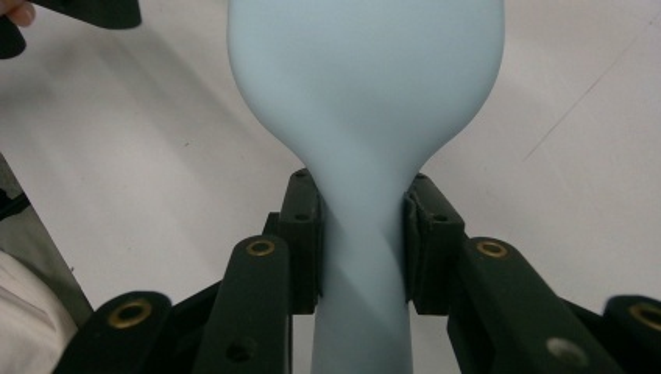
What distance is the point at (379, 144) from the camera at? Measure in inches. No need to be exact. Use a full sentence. The estimated depth of the point at (379, 144) from the camera is 3 in.
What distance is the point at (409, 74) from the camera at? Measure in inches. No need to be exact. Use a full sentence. The estimated depth of the point at (409, 74) from the camera is 3 in.
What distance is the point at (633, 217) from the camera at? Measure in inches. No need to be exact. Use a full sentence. The estimated depth of the point at (633, 217) from the camera is 6 in.
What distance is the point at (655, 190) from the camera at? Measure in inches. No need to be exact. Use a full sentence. The estimated depth of the point at (655, 190) from the camera is 7 in.
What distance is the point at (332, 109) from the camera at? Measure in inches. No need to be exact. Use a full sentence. The estimated depth of the point at (332, 109) from the camera is 3 in.
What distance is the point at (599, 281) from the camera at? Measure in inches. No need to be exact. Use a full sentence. The estimated depth of the point at (599, 281) from the camera is 6 in.
